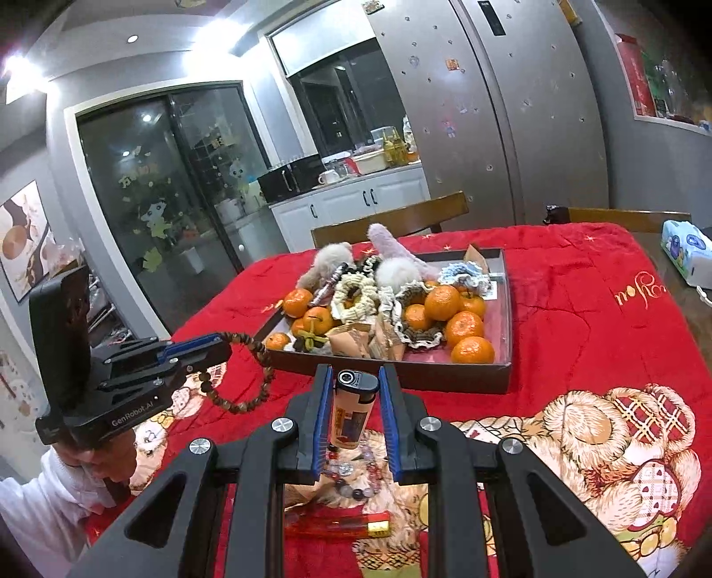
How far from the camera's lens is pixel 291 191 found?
193.1 cm

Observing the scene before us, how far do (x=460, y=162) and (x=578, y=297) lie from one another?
3.272 feet

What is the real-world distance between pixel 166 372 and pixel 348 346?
0.547ft

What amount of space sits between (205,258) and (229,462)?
2010 mm

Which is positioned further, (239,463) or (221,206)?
(221,206)

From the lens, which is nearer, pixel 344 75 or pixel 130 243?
pixel 130 243

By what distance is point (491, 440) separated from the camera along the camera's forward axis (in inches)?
6.94

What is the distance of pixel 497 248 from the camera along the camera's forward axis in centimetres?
33.7

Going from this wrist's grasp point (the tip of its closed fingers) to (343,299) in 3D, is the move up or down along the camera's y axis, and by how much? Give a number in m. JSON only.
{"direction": "up", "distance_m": 0.040}

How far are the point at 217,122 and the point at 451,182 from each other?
1.92m

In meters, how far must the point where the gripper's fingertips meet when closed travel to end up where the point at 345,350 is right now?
0.14

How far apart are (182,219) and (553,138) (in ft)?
7.08

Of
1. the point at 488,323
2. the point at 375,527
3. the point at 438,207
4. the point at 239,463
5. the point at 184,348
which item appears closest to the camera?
the point at 239,463

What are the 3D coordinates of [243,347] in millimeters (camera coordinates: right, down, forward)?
(-181, 73, 415)

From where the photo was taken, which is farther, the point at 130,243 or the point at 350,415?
the point at 130,243

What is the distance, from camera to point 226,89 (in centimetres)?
167.9

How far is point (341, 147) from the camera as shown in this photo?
6.653 ft

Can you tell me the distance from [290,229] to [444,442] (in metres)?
2.25

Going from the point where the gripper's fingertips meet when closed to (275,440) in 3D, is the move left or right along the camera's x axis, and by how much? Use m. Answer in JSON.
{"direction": "left", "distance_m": 0.023}

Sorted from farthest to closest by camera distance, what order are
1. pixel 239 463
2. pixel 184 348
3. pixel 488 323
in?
pixel 488 323, pixel 184 348, pixel 239 463

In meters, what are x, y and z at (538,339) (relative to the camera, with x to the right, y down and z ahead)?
(0.190, 0.039, 0.236)

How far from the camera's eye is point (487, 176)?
1005mm

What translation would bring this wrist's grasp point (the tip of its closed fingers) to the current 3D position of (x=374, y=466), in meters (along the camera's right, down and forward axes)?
(0.015, 0.097, 0.066)

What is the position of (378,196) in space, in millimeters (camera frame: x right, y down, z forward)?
(154, -696, 1708)

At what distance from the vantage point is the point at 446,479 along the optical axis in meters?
0.05

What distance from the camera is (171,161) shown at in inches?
55.41

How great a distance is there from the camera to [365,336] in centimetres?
29.0
